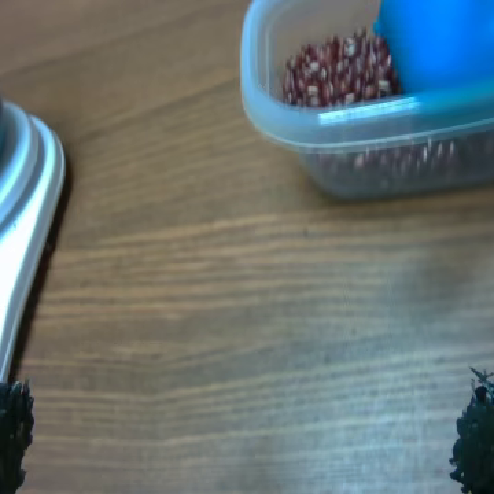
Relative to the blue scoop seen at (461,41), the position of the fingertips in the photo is lower.
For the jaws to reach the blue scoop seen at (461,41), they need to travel 0.070m right, 0.072m up and 0.091m forward.
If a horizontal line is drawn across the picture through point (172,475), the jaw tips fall above it.
